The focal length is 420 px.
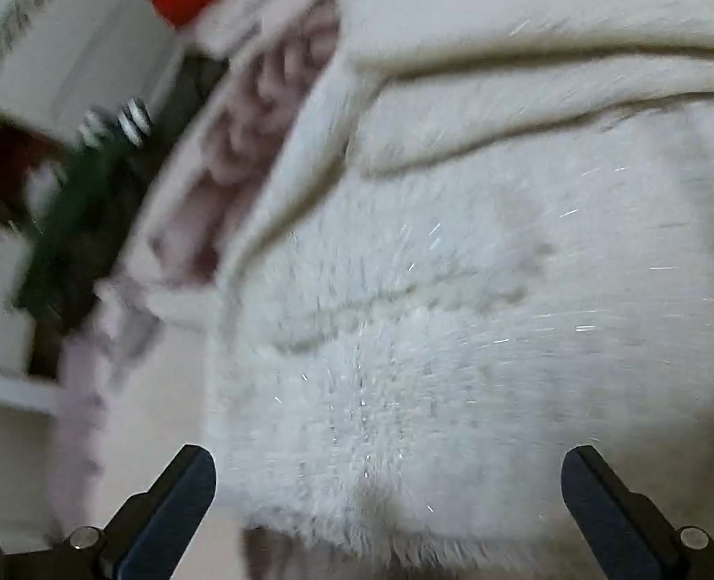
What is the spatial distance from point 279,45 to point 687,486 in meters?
0.512

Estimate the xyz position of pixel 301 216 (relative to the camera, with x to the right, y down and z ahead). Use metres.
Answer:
(-0.032, -0.042, 0.238)

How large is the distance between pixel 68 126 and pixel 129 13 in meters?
0.544

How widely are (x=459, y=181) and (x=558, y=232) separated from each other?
5.4cm

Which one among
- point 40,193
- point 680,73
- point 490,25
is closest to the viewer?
point 680,73

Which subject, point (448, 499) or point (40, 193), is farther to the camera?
point (40, 193)

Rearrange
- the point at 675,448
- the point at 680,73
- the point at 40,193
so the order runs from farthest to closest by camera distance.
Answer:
the point at 40,193, the point at 680,73, the point at 675,448

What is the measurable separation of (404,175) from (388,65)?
94mm

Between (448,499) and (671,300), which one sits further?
(448,499)

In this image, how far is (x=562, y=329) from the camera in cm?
13.4

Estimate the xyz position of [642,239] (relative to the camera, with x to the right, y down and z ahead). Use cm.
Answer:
(10.1, -2.0, 12.5)

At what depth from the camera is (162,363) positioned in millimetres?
336

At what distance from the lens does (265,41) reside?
45.3 cm

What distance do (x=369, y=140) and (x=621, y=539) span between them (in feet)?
0.724

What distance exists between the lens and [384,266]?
189mm

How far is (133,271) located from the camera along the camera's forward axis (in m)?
0.457

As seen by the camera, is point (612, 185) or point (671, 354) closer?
point (671, 354)

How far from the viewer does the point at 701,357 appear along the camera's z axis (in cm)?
10.1

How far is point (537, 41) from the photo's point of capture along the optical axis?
0.182m

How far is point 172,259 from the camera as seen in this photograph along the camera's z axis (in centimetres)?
38.6

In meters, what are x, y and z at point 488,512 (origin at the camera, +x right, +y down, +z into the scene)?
(0.048, 0.082, 0.136)

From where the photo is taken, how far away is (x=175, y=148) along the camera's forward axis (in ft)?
1.647

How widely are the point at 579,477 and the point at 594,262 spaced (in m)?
0.079
